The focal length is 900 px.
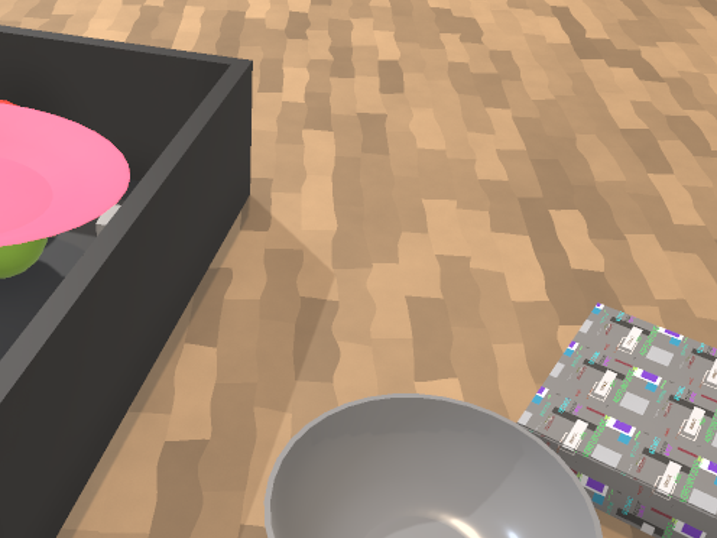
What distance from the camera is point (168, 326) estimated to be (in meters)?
0.591

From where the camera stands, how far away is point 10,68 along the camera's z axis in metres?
0.710

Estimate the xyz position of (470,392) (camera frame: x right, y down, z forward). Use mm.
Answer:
(70, 78, 582)

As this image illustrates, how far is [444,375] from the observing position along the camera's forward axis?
0.593 m

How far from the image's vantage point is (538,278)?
0.690m

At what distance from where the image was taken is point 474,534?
487mm

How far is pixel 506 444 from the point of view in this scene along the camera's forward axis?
49.7cm

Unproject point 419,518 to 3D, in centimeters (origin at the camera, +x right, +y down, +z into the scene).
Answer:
(3.3, 13.4, 49.2)

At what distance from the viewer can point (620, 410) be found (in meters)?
0.533

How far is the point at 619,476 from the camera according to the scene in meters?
0.496

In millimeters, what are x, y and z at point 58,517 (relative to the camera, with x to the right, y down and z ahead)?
(-156, 129, 461)

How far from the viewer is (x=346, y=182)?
780 millimetres
